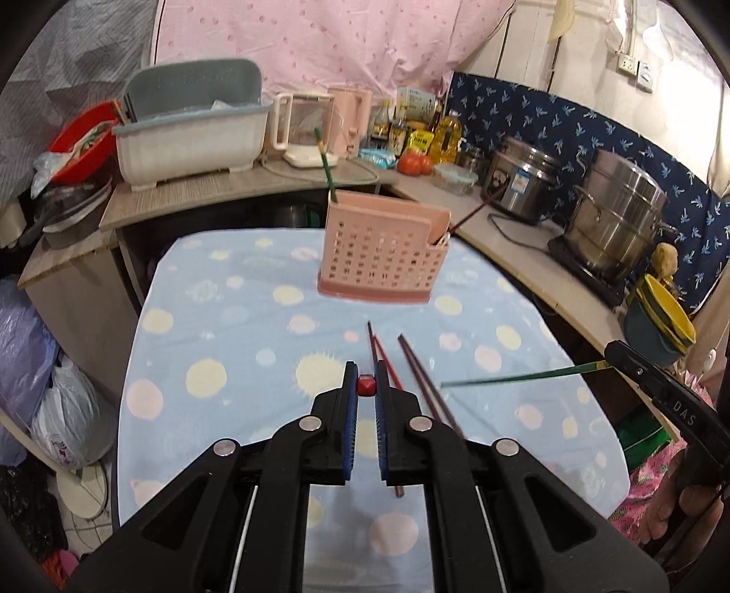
[request] Give me the range from the camera to the spotted blue tablecloth at pixel (219, 347). Roughly is fine. Write "None" for anything that's not in the picture.
[reply] approximately 317 mm
[request] What distance separates the counter at pixel (237, 183) from the camera? Roughly is fine. Write "None" for anything that's not in the picture.
[reply] approximately 573 mm
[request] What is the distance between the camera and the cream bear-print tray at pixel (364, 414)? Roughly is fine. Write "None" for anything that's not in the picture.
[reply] None
